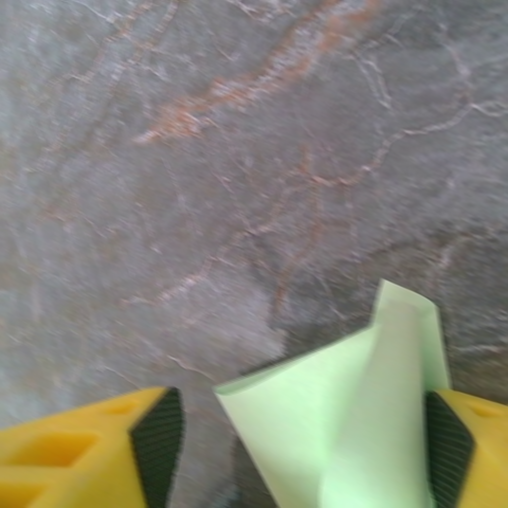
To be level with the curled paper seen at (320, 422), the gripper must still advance 0.5 inches.
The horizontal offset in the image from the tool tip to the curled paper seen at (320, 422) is 0.2 inches right.
